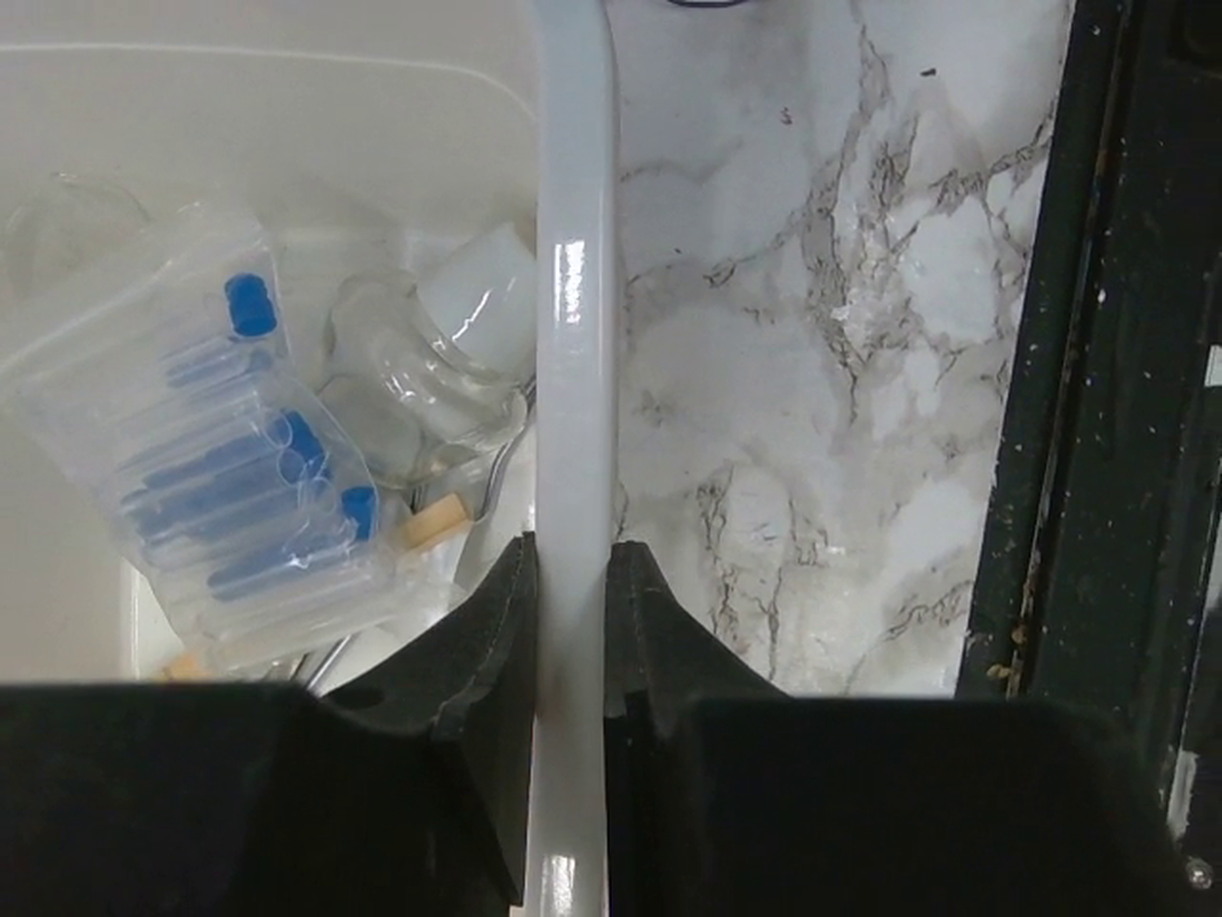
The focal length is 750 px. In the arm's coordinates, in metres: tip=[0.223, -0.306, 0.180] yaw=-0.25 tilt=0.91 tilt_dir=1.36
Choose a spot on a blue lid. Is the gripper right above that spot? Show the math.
Blue lid: pixel (252, 314)
Going straight down, the gripper lands at: (584, 561)
Error right in the image ≈ -0.101 m
Error up in the image ≈ 0.065 m
Image right, in the arm's axes = (cos(yaw), sin(yaw)) = (cos(-0.25), sin(-0.25)) = (0.969, -0.247)
Image up, in the arm's axes = (-sin(yaw), cos(yaw)) = (0.247, 0.969)
Move = error right × image right + error up × image up = -0.101 × (0.969, -0.247) + 0.065 × (0.247, 0.969) = (-0.082, 0.088) m
Target = tip + move = (0.223, -0.306) + (-0.082, 0.088) = (0.141, -0.218) m
Length of the move = √((-0.082)² + 0.088²) = 0.120 m
Lined up (within 0.02 m)? 0.120 ≥ 0.02, so no
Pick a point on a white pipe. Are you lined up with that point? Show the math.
White pipe: pixel (579, 291)
Going straight down, the gripper lands at: (584, 561)
Error right in the image ≈ 0.001 m
Error up in the image ≈ 0.048 m
Image right, in the arm's axes = (cos(yaw), sin(yaw)) = (cos(-0.25), sin(-0.25)) = (0.969, -0.247)
Image up, in the arm's axes = (-sin(yaw), cos(yaw)) = (0.247, 0.969)
Move = error right × image right + error up × image up = 0.001 × (0.969, -0.247) + 0.048 × (0.247, 0.969) = (0.013, 0.046) m
Target = tip + move = (0.223, -0.306) + (0.013, 0.046) = (0.236, -0.260) m
Length of the move = √(0.013² + 0.046²) = 0.048 m
Lined up (within 0.02 m)? 0.048 ≥ 0.02, so no
